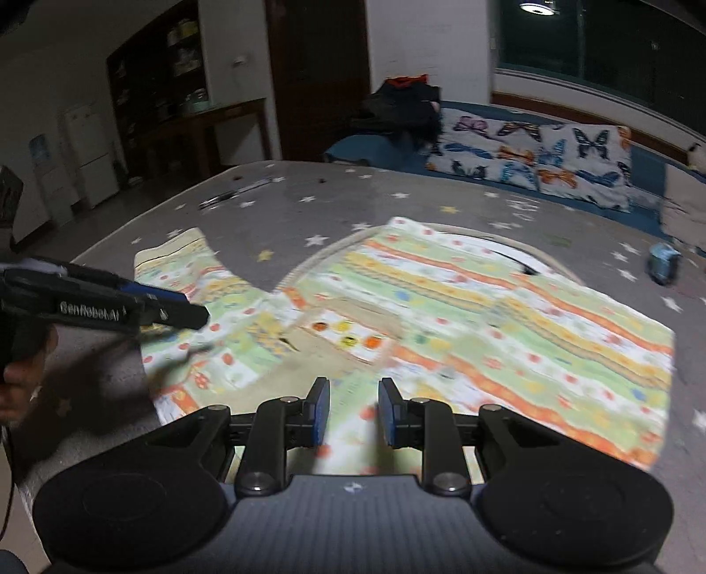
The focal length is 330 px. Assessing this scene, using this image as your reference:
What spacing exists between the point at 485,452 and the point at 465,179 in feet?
5.410

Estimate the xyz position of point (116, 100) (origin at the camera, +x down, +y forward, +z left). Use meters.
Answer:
(-2.772, 2.882, 3.219)

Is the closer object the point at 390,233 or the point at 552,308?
the point at 552,308

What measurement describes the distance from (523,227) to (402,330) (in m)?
0.254

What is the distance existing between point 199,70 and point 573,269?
11.497ft

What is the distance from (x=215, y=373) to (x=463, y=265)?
0.809 ft

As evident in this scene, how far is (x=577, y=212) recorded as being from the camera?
42.1 cm

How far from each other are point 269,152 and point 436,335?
2849 mm

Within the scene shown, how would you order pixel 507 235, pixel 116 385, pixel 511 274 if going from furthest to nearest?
pixel 507 235
pixel 511 274
pixel 116 385

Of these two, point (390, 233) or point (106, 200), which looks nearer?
point (390, 233)

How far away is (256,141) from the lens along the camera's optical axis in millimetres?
2560

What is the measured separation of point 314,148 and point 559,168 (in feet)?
5.987

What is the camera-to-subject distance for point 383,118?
1353 mm

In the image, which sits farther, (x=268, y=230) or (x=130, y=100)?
(x=130, y=100)

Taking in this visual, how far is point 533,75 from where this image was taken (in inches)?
65.72

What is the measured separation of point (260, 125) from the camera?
2.425 m

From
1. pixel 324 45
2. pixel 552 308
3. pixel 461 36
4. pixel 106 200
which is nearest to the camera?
pixel 552 308

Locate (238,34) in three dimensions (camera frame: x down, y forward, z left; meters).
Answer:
(-2.289, 1.924, 0.977)

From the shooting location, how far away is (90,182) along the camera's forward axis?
2.929 metres

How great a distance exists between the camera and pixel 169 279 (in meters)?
0.320

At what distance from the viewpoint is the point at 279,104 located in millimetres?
2263

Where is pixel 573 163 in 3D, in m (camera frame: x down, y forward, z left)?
(-0.749, 1.321, -1.164)

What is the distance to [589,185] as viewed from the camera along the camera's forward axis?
1.296m
